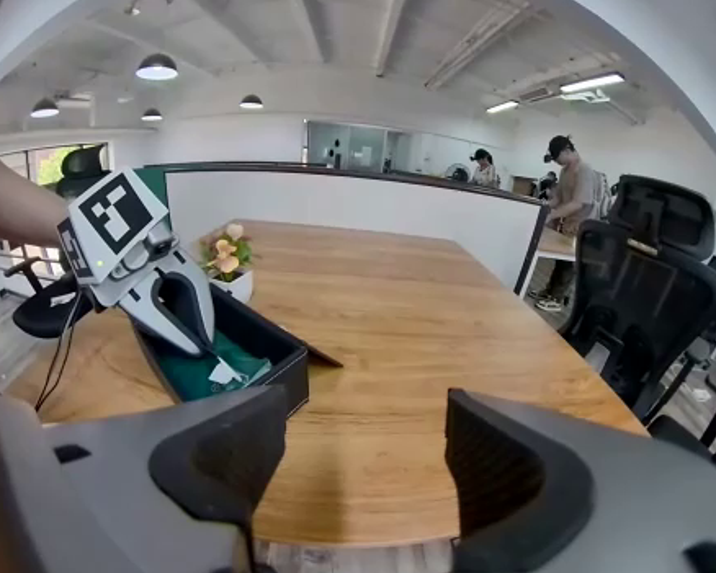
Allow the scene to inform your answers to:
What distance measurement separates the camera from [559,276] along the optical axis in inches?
88.25

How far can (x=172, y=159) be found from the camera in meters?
5.032

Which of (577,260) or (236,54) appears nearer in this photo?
(577,260)

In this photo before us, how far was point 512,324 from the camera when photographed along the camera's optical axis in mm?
501

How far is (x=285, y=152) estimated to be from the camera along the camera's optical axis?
529.3cm

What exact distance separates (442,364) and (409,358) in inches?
2.14

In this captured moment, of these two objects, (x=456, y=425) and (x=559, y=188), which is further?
(x=559, y=188)

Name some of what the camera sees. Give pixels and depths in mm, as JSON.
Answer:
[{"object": "black box", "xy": [275, 376], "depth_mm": 225}]

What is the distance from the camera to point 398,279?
0.651 meters

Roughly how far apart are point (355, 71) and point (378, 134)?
1605mm

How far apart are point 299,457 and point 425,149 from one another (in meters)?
6.587

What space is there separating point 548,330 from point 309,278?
58.8 cm

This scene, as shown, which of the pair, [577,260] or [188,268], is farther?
[577,260]

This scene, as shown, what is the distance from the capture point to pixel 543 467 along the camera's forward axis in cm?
4.0

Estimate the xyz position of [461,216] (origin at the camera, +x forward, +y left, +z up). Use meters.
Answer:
(1.044, -0.475, 0.319)

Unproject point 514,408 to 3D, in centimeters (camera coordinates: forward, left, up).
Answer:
(6.7, -4.9, -4.0)

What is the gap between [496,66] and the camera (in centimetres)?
330.9

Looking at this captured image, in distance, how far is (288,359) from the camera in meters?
0.243
